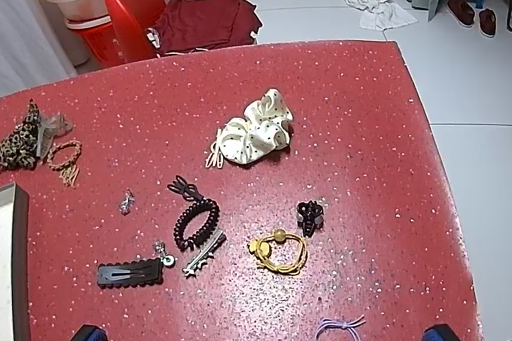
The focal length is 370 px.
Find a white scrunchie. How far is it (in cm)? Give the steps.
Pixel: (244, 140)
Edges: (213, 166), (288, 110)
Span in the image = √((288 − 213)² + (166 − 110)²) = 94 px
True span ≈ 11.6 cm
Depth = focal length × true span ÷ span in the image = 370 × 11.6 ÷ 94 = 45.7 cm
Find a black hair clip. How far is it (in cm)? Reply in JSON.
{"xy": [307, 211], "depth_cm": 38.9}
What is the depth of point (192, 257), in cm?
40.0
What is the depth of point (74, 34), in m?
1.196
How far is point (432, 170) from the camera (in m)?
0.425
